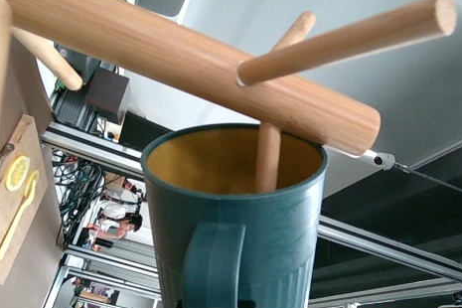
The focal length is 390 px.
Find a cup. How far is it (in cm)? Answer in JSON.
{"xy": [256, 231], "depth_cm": 13.6}
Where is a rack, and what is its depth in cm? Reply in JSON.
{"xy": [168, 43], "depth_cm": 14.5}
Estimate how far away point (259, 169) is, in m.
0.173
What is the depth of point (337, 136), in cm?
16.7
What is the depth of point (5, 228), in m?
0.679
